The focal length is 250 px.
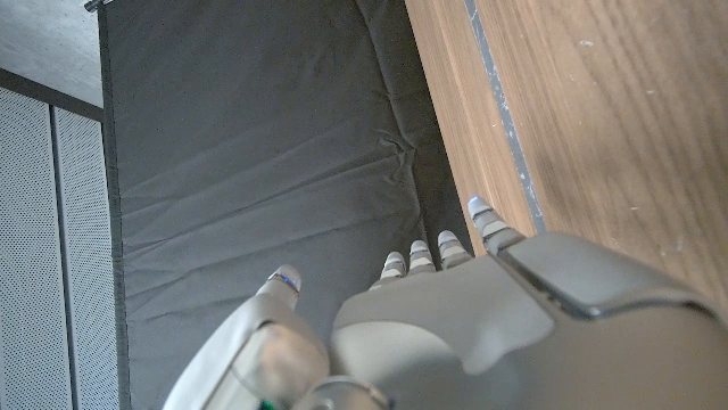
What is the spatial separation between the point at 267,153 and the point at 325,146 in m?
0.134

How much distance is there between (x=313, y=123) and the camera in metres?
0.523

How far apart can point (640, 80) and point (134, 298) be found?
85.6 centimetres

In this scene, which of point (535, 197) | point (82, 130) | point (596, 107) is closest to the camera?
point (596, 107)

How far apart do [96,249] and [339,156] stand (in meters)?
0.988

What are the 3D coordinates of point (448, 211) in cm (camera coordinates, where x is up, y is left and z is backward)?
(1.0, -14.9, -45.0)

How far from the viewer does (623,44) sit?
0.112 meters

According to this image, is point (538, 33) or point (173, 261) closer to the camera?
point (538, 33)

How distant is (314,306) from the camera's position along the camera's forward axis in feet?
1.585

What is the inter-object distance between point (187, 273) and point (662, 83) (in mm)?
714

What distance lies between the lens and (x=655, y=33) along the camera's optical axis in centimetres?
10.0

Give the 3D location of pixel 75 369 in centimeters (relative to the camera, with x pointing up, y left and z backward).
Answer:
(-44.3, 91.8, -79.9)

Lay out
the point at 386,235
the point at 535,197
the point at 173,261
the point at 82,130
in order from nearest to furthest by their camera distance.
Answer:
the point at 535,197
the point at 386,235
the point at 173,261
the point at 82,130

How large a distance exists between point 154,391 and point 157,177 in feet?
1.458

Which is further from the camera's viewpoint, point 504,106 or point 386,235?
point 386,235

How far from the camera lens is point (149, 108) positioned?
64.3 cm

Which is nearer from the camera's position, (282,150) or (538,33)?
(538,33)

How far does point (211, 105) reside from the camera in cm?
59.5

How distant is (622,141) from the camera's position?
4.85 inches

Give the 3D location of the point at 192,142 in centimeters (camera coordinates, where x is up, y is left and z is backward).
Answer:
(16.2, 40.8, -59.7)

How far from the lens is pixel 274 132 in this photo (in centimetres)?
54.5

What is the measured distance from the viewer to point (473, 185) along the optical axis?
0.351 meters

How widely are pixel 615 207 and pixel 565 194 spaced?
38mm
